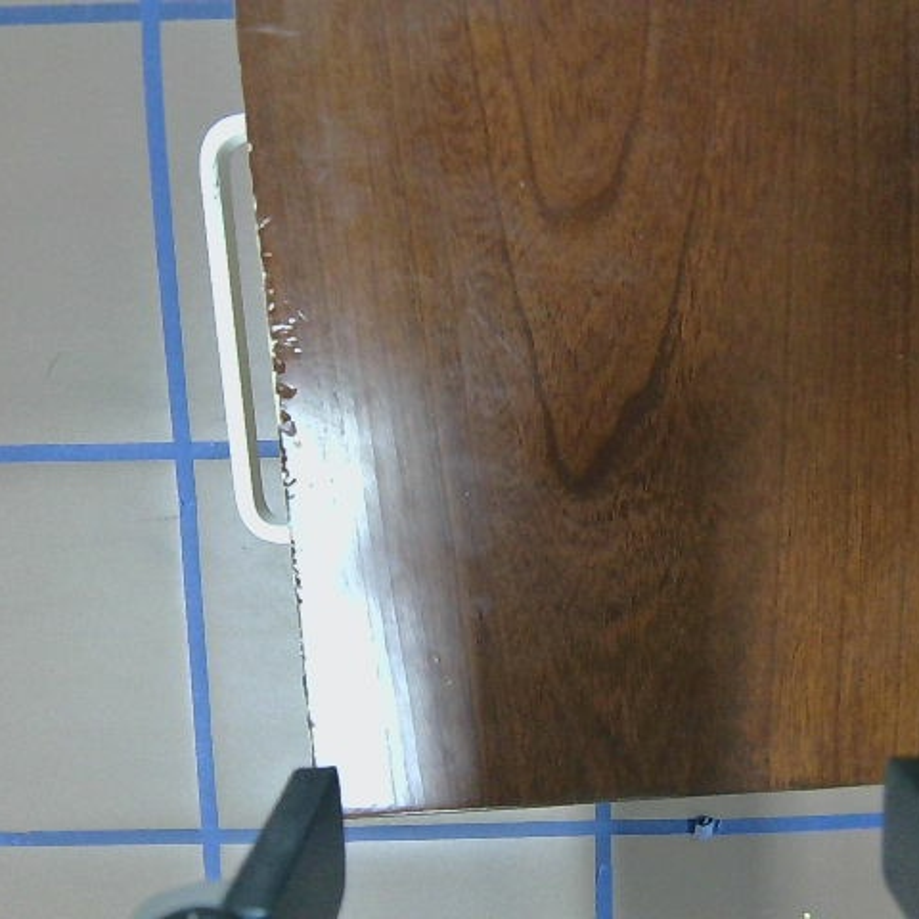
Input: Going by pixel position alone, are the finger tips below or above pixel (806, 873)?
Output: above
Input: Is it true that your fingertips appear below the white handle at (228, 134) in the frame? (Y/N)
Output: Y
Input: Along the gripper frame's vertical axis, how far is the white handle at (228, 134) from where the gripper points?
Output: up: 16.1 cm
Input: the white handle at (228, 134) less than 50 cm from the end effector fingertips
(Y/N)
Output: Y
